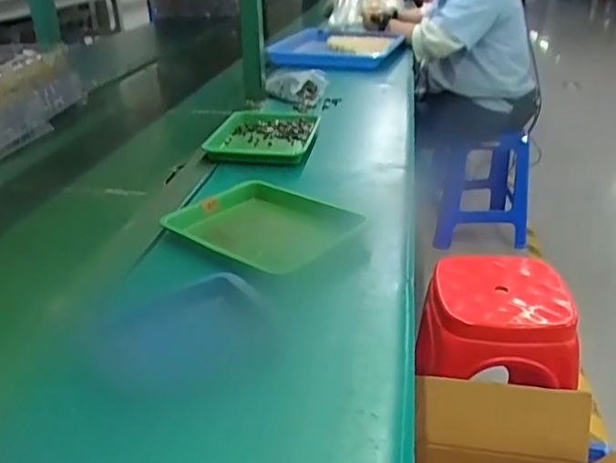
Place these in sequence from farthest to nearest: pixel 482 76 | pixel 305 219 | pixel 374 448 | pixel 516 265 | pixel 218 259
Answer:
pixel 482 76
pixel 516 265
pixel 305 219
pixel 218 259
pixel 374 448

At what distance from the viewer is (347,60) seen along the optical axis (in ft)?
5.11

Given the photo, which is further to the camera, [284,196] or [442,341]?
[442,341]

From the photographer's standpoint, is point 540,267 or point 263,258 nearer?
point 263,258

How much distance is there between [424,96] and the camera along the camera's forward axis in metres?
2.14

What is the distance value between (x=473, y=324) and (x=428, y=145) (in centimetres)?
139.5

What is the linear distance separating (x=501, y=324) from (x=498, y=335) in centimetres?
2.1

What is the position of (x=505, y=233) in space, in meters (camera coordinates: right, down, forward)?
(0.782, 0.009, 2.283)

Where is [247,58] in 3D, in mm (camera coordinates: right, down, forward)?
(-123, -351, 1171)

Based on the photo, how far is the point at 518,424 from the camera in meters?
1.06

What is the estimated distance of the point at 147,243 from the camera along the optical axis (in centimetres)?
67.0

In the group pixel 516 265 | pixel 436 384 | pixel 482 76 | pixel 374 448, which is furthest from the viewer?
pixel 482 76

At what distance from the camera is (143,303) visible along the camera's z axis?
1.796 feet

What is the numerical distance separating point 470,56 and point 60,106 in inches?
51.11

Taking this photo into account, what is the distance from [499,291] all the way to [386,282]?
661 mm

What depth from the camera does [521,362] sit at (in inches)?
43.32

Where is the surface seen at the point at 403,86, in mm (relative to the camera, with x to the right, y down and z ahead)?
(228, -349, 1381)

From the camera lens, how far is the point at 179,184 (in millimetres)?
855

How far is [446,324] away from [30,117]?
0.87 m

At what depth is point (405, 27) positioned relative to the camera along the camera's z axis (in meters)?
1.86

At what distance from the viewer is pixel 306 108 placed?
3.832ft

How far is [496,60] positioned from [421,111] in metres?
0.63

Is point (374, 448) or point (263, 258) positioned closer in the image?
point (374, 448)
